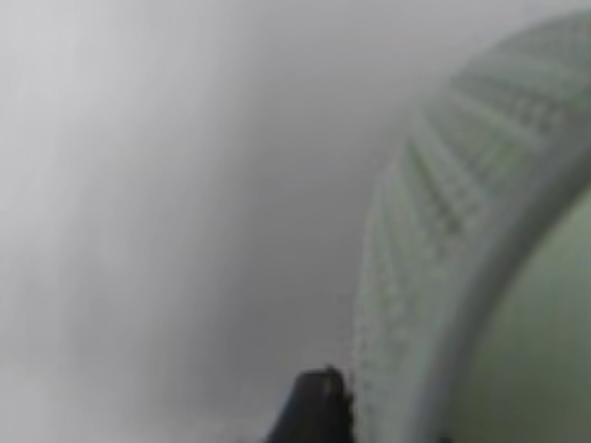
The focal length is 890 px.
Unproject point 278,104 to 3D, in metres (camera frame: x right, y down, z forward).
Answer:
(-0.005, -0.032, 0.247)

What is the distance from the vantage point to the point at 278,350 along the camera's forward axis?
260mm

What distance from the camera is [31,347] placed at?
0.252 metres

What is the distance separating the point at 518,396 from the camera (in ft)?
0.515

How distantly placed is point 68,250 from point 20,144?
1.21 inches

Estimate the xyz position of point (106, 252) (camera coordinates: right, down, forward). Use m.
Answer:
(-0.052, 0.008, 0.249)

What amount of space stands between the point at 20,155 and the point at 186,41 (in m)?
0.053

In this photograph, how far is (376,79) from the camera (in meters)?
0.250

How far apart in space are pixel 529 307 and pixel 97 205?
0.434 feet

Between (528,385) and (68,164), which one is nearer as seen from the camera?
(528,385)

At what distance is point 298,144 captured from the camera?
250 millimetres

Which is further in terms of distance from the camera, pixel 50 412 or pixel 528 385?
pixel 50 412

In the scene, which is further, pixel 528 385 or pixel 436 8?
pixel 436 8

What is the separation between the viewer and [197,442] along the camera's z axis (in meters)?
0.263

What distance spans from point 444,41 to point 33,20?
0.110 meters

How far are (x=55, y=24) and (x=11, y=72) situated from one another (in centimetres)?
1.7

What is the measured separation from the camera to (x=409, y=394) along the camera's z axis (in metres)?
0.110

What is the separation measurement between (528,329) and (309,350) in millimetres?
113

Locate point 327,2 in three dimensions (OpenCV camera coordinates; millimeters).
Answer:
(9, -60, 244)

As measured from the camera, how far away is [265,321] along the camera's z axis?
0.258 m

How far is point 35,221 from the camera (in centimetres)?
24.5
